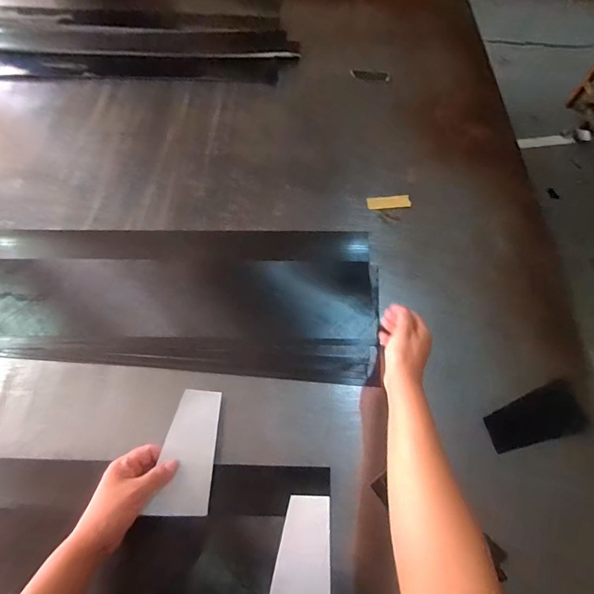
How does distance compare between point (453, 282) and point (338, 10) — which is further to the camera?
point (338, 10)

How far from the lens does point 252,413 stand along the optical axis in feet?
1.788

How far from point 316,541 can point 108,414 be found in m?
0.337

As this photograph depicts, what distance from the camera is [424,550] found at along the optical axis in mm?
307

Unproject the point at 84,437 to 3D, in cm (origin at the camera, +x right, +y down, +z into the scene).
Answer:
(-30.2, 20.1, 51.0)

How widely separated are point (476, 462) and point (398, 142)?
621 mm

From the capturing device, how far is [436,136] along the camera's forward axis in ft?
2.466

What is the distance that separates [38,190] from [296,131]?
0.537 metres

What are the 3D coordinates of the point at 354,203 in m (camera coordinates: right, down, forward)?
(0.112, -0.180, 0.690)

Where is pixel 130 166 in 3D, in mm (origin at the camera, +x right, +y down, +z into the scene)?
(-340, -266, 726)

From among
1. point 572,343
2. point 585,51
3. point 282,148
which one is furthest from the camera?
point 585,51

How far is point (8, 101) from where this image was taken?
2.766 ft

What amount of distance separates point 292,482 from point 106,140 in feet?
2.464

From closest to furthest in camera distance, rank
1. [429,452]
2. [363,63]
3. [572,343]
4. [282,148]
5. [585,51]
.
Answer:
[429,452] < [572,343] < [282,148] < [363,63] < [585,51]

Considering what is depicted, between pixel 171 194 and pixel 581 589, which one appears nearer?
pixel 581 589

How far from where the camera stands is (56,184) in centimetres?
69.7

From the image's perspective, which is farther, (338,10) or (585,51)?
(585,51)

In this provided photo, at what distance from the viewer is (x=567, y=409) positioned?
1.660ft

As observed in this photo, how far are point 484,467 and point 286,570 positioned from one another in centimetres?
29.4

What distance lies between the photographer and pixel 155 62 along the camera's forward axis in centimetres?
82.7

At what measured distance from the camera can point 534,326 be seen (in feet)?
1.867

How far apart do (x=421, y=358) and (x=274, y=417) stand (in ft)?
0.789

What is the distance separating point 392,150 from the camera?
75.5cm
